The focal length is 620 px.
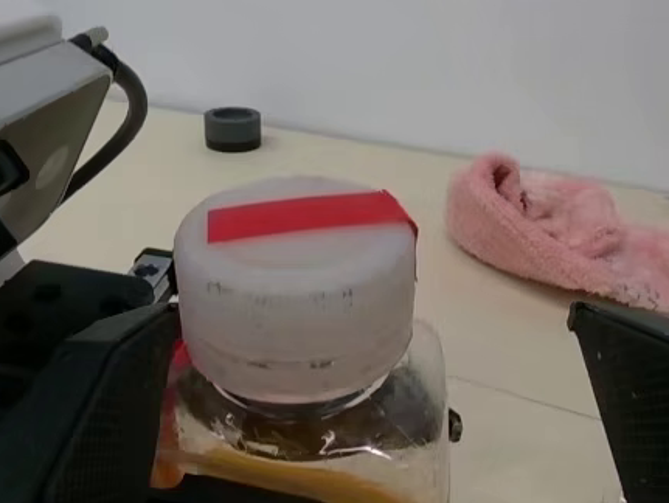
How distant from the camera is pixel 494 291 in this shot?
430 mm

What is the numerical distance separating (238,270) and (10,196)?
42 millimetres

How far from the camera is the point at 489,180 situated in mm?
427

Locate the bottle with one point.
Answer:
(308, 405)

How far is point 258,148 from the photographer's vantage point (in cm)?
66.8

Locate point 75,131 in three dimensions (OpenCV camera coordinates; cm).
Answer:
(-4.7, -2.2, 11.1)

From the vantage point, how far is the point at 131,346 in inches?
3.09

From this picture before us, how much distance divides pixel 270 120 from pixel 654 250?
45.2cm

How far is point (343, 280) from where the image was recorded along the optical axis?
90mm

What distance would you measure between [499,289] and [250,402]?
35.6 cm

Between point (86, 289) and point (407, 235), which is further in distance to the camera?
point (86, 289)

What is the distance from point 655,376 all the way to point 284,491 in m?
0.06

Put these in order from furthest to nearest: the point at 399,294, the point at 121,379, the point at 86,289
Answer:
1. the point at 86,289
2. the point at 399,294
3. the point at 121,379

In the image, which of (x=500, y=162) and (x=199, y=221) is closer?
(x=199, y=221)

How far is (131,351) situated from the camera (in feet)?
0.26

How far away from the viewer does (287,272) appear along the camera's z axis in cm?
8.9

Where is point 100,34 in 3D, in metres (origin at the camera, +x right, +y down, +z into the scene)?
(-0.048, -0.044, 0.125)

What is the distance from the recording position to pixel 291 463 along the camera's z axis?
0.10m
